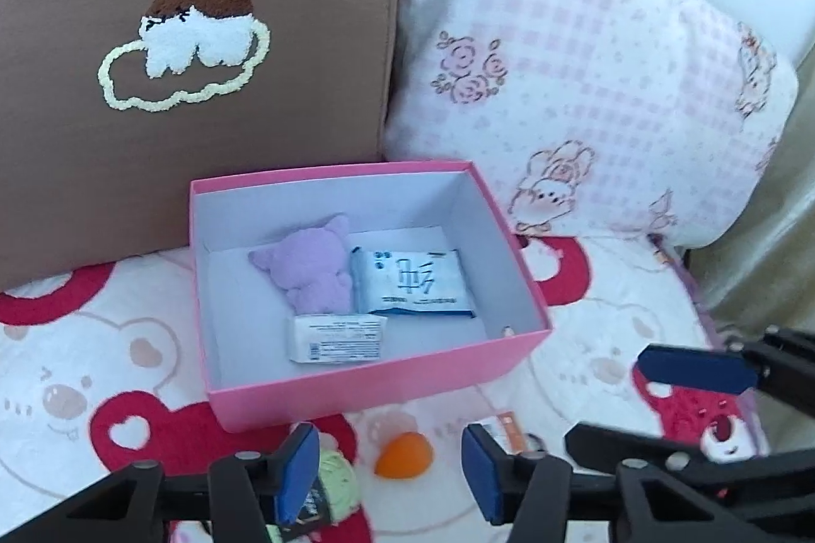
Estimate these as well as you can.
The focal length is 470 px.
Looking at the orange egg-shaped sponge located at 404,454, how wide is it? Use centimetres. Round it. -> 5 cm wide.
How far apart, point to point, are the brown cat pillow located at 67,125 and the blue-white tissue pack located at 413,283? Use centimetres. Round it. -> Roughly 38 cm.
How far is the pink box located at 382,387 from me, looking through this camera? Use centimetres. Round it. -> Depth: 39 cm.
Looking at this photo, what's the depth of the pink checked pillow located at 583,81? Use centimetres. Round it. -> Approximately 43 cm.
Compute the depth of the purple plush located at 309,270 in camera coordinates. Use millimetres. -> Depth: 450 mm.
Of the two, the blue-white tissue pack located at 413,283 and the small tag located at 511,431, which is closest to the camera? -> Closer: the small tag
